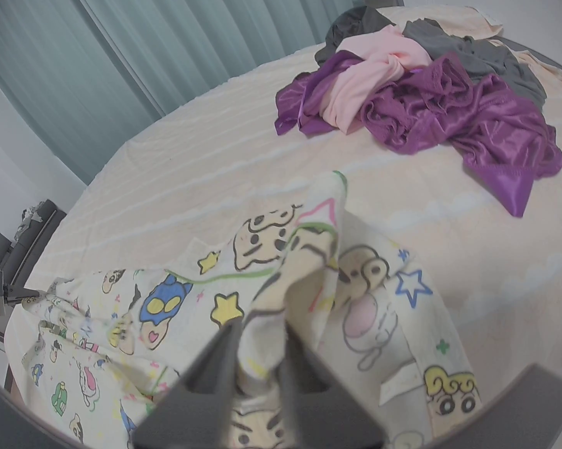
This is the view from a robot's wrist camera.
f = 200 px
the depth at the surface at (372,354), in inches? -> Roughly 4.0 in
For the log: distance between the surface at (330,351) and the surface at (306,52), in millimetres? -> Roughly 965 mm
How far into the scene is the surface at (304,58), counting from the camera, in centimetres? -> Roughly 60.2 cm
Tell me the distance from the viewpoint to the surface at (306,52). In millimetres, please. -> Roughly 668 mm
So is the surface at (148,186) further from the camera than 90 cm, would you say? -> No
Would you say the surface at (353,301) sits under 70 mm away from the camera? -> No
